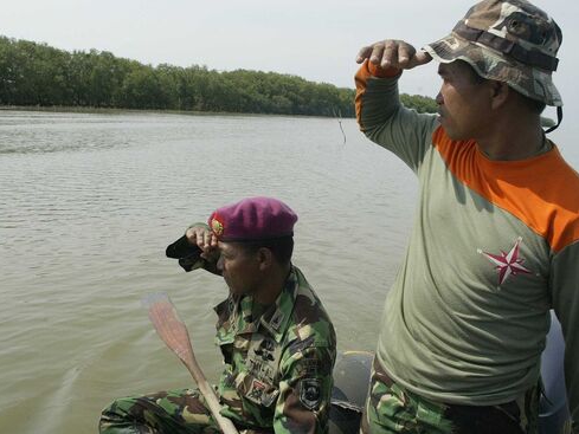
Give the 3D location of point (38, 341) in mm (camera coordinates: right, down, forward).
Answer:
(-2152, 1066, 4874)

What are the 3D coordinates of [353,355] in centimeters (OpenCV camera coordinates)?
(35, 77, 323)

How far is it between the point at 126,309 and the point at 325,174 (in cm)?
1305

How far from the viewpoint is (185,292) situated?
6382 mm

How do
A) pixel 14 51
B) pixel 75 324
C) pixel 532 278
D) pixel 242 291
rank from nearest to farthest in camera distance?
pixel 532 278, pixel 242 291, pixel 75 324, pixel 14 51

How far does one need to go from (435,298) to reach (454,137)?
1.73ft

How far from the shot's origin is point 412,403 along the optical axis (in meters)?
1.97

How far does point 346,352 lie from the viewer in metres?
3.30

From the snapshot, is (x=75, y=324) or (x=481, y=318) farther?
(x=75, y=324)

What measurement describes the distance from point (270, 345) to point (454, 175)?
3.64 feet

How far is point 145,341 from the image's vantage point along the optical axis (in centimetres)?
508

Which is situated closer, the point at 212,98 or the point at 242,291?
the point at 242,291

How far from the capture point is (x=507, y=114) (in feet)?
5.96

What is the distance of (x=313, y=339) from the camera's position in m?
2.37

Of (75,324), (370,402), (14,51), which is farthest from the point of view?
(14,51)

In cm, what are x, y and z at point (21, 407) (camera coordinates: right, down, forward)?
(-184, 131, 391)

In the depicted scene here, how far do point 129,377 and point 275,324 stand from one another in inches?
95.4

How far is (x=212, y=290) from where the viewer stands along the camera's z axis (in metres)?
6.51

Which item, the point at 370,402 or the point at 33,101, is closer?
the point at 370,402

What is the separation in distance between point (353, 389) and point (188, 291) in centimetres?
375

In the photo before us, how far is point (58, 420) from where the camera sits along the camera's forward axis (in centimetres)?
381

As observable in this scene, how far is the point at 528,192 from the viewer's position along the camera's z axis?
172 cm

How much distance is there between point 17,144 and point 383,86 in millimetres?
19307
